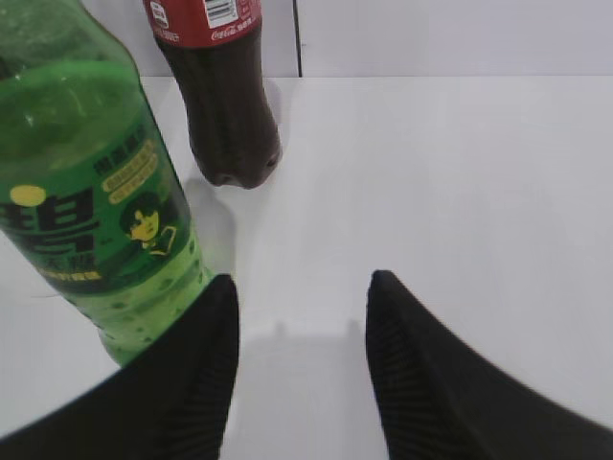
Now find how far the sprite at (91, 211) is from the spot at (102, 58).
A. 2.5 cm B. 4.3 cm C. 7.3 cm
B
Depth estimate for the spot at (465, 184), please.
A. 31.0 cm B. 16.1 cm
A
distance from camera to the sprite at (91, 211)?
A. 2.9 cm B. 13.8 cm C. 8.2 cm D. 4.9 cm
B
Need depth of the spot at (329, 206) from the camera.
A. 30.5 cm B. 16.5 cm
A
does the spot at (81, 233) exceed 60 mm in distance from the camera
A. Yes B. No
A
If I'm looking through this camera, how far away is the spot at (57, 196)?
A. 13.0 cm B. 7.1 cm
A
